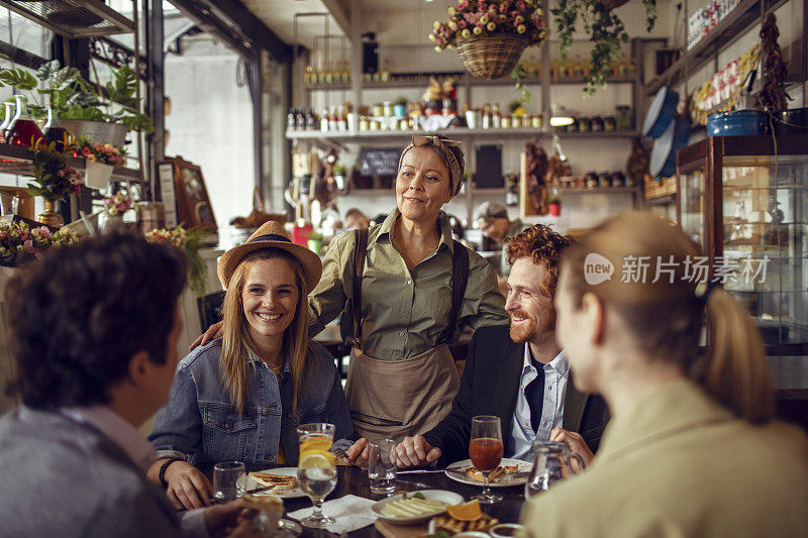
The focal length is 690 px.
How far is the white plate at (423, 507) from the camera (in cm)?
158.8
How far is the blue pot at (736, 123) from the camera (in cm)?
404.5
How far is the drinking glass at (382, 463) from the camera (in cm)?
172.9
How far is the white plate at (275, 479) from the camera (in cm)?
172.6
